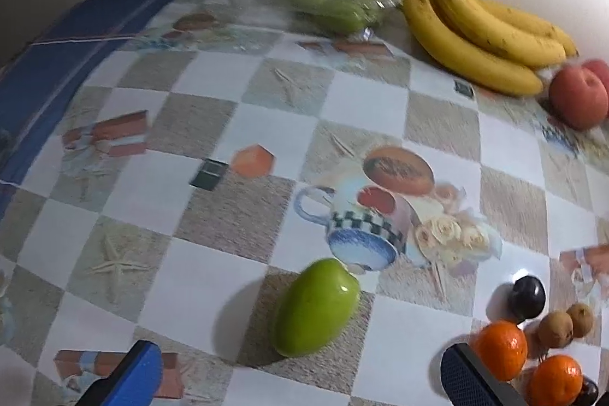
**Question:** Which word wrongly describes where the green fruit @ <313, 312> is relative to the orange @ <501, 344>, left or right?
A: left B: right
**Answer:** B

**Question:** If the arm picks up objects in order from the left of the image to the right, which does it grab first, the green fruit @ <313, 312> or the orange @ <501, 344>?
A: the orange B: the green fruit
**Answer:** B

